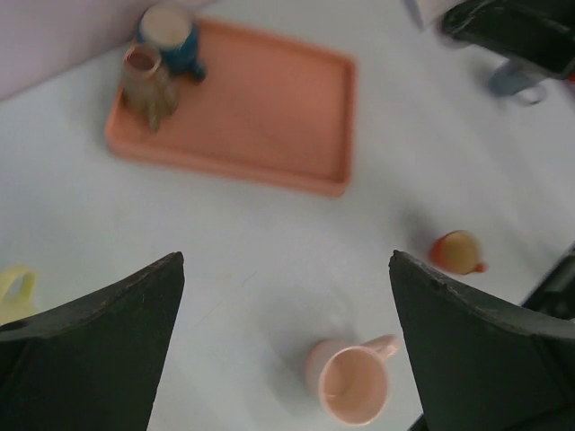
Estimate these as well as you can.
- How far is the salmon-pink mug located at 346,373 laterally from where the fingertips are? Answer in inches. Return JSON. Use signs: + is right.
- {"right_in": 3.0}
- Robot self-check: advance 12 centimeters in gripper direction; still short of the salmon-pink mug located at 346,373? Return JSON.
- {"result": false}
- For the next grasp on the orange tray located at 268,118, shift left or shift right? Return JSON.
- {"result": "left"}
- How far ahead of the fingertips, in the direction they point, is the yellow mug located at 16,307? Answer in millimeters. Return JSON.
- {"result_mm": 80}
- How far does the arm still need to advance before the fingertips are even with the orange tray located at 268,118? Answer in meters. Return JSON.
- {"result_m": 0.378}
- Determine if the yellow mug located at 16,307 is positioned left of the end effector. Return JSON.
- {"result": true}
